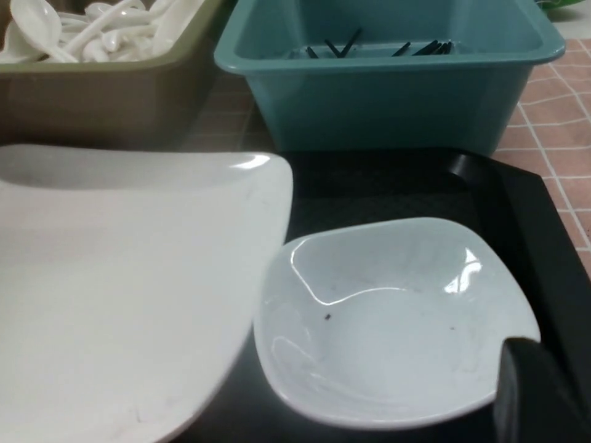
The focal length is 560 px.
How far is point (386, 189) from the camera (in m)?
0.40
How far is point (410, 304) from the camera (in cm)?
31.1
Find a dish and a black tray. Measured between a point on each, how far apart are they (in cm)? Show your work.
Dish: at (393, 309), depth ≈ 30.8 cm
Black tray: at (361, 186), depth ≈ 40.4 cm
Difference across the image ≈ 7.8 cm
Depth difference = 40.4 − 30.8 = 9.6 cm
Total distance = √(difference across the image² + depth difference²) = √(7.8² + 9.6²) = 12.4 cm
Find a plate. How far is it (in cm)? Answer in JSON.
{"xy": [125, 240], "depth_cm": 36.0}
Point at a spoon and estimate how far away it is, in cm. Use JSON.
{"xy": [18, 51], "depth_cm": 48.3}
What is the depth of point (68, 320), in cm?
30.9
